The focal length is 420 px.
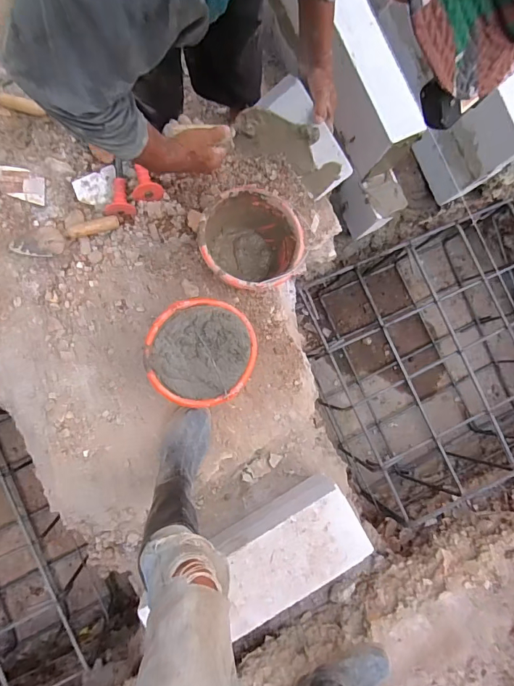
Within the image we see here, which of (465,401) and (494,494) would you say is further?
(465,401)

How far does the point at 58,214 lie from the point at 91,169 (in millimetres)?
147

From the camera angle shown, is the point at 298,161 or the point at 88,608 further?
the point at 88,608

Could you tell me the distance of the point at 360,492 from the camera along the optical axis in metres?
1.70

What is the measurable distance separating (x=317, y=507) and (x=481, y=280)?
133.4 centimetres

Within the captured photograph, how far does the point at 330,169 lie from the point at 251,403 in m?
0.59

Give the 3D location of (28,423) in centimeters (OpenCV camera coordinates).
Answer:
(-56.9, 20.1, 105.6)

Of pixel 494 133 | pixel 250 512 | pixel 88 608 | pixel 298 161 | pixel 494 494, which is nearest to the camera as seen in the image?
pixel 298 161

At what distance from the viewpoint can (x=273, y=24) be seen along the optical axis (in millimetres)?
1222

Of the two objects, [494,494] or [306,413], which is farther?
[494,494]

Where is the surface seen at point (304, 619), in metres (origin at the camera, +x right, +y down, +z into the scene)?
(0.138, 0.809, 1.232)

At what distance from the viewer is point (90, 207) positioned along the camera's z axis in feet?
3.62

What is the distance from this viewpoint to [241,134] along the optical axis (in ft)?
2.52

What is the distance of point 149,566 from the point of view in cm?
67.9

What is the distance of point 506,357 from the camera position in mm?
1879

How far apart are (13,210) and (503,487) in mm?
1824

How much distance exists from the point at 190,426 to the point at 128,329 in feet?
0.97

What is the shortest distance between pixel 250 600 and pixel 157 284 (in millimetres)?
839

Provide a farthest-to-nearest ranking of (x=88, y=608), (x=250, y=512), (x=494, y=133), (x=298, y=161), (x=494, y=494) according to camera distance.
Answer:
(x=88, y=608), (x=494, y=494), (x=250, y=512), (x=494, y=133), (x=298, y=161)

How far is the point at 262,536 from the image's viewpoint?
107.7cm

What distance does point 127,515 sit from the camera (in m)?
1.14

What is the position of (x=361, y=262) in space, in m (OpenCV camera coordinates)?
(0.385, -0.296, 1.552)

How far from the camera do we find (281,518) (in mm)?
1087
